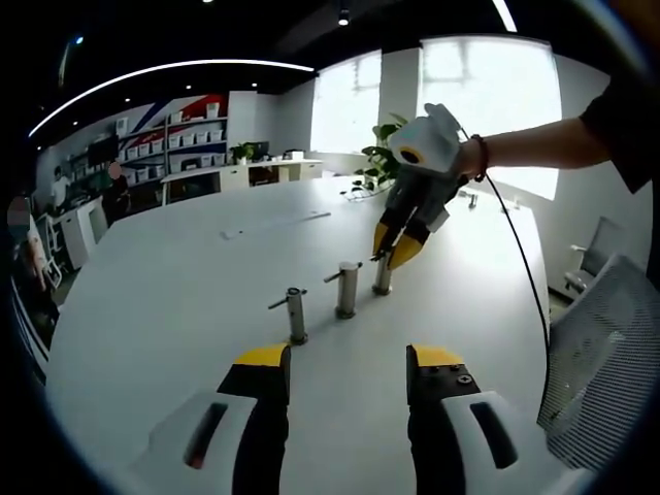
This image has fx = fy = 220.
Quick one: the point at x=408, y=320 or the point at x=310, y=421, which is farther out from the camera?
point at x=408, y=320

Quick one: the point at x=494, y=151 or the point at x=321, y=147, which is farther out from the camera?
point at x=321, y=147

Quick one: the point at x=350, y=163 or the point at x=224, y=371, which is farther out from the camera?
point at x=350, y=163

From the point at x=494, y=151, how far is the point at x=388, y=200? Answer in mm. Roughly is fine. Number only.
166

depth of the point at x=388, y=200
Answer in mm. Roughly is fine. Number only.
278

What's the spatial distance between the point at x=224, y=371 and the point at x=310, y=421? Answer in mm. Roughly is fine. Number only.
93

